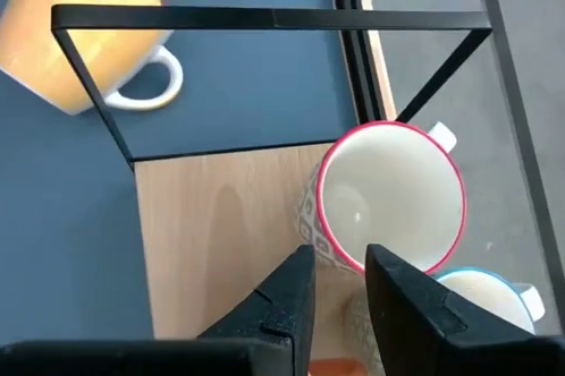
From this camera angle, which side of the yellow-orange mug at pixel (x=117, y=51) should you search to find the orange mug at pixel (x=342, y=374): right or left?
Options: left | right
right
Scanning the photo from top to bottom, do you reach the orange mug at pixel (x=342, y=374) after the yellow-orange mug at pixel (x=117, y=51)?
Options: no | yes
yes
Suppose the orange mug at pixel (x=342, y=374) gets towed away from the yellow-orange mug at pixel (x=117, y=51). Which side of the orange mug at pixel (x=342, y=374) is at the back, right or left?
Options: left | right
left
